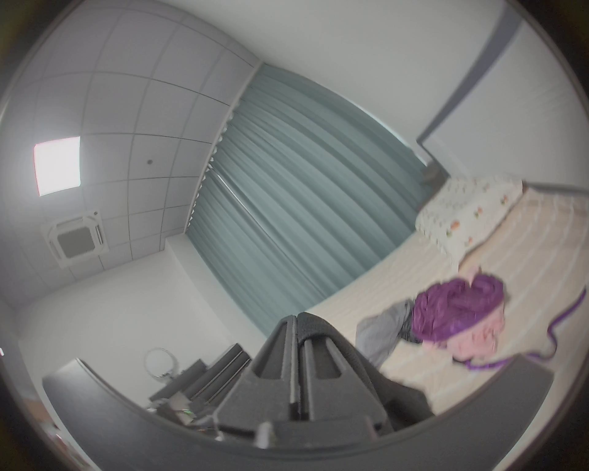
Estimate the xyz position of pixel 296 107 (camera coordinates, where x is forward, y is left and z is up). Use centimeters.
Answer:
(142.2, -2.6, 137.3)

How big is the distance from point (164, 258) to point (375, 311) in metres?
3.62

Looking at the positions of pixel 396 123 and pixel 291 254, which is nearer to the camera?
pixel 396 123

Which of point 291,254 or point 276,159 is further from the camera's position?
point 291,254

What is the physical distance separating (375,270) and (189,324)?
9.674ft

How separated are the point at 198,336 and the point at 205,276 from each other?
1.07 metres

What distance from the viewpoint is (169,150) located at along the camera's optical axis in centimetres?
153.6

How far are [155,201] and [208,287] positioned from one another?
1.69 m

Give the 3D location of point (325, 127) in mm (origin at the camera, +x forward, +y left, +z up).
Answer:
(1369, -305, 1069)

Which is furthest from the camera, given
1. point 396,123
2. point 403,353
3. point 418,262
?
point 396,123

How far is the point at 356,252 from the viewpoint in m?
1.55

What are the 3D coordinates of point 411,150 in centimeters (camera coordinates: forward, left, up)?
(109.4, -103.5, 74.7)

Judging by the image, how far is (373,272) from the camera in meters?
1.12

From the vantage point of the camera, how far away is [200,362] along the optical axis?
1712mm

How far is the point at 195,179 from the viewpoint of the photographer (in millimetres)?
2246

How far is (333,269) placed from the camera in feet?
5.59

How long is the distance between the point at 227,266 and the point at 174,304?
49.29 inches

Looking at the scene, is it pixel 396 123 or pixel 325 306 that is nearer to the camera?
pixel 396 123

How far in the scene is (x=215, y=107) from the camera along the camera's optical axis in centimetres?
154.9

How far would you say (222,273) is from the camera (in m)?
2.68

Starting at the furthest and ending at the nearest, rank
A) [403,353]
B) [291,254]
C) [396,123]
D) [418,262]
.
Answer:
[291,254] > [396,123] > [418,262] > [403,353]

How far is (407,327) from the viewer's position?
0.41m

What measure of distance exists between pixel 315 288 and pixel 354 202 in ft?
3.56
